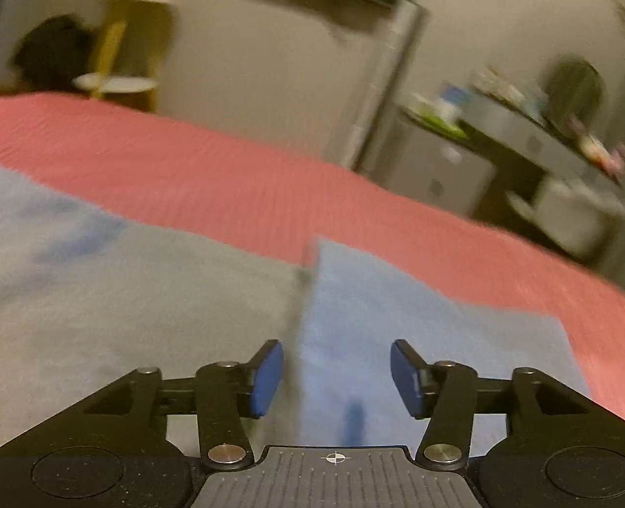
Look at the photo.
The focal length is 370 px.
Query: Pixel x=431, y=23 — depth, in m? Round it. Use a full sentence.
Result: The range from the camera to pixel x=431, y=23 is 1.36m.
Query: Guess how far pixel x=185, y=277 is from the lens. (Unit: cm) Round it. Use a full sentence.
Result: From the viewpoint of this photo, pixel x=185, y=277 is 23cm away.
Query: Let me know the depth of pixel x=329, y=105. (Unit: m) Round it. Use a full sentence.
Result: The z-distance from the camera to pixel x=329, y=105 is 1.69m.
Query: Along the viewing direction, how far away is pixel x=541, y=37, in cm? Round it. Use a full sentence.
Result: The depth of pixel x=541, y=37 is 131cm.
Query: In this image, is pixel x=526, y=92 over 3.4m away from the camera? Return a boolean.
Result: False
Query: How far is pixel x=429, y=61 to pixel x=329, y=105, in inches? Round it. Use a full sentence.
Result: The estimated distance from pixel x=329, y=105 to pixel x=429, y=61 is 21in.
